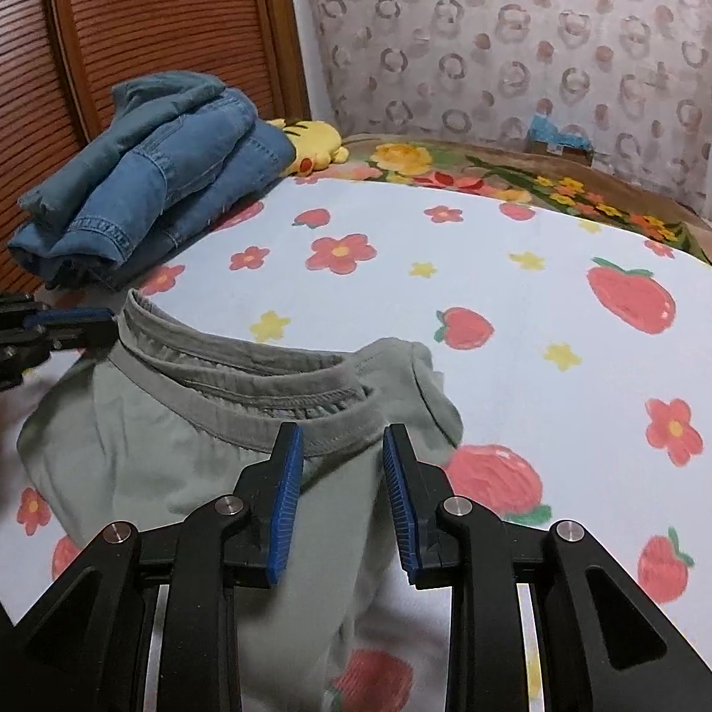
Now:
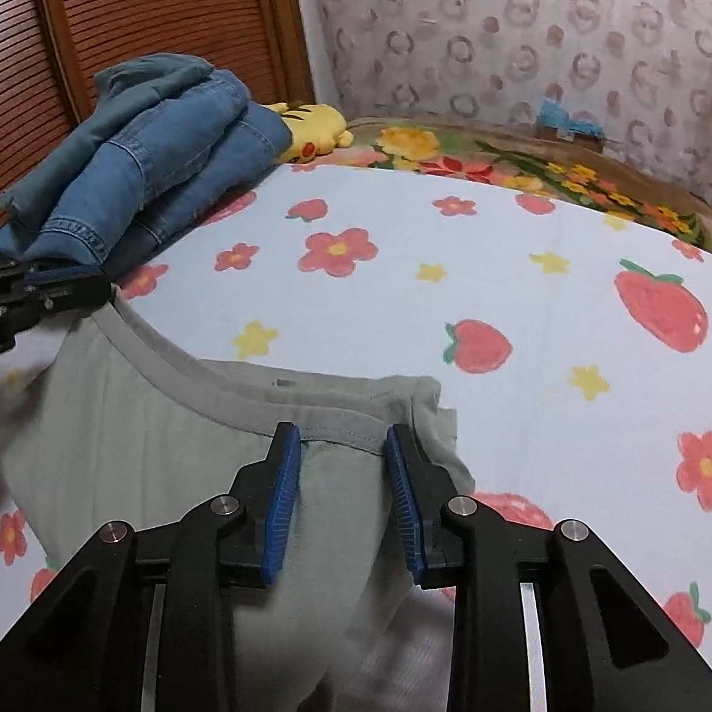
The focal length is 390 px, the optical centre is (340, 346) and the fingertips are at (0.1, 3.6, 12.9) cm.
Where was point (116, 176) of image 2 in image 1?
[141, 181]
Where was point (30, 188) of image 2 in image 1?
[59, 189]
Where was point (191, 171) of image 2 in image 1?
[207, 180]
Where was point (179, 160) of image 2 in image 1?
[196, 170]
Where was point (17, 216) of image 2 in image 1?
[42, 216]
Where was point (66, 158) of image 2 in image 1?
[92, 164]
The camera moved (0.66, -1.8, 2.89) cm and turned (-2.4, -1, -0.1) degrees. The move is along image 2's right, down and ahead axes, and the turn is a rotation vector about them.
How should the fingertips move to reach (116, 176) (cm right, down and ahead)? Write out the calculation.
Match in image 1: (141, 181)
Lens distortion: too large to triangulate
Depth ~ 21.2 cm
Right of the camera ~ -15.0 cm
Down from the camera ~ -11.5 cm
From the fingertips = (right, down, depth) - fingertips = (-15.0, -11.5, 21.2) - (0.1, 3.6, 12.9) = (-15.1, -15.1, 8.3) cm
Between the fingers? no
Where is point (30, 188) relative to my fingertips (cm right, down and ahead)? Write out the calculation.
Match in image 1: (59, 189)
Lens distortion: too large to triangulate
Depth ~ 18.9 cm
Right of the camera ~ -21.6 cm
Down from the camera ~ -11.0 cm
From the fingertips = (right, down, depth) - fingertips = (-21.6, -11.0, 18.9) - (0.1, 3.6, 12.9) = (-21.7, -14.6, 6.0) cm
Between the fingers? no
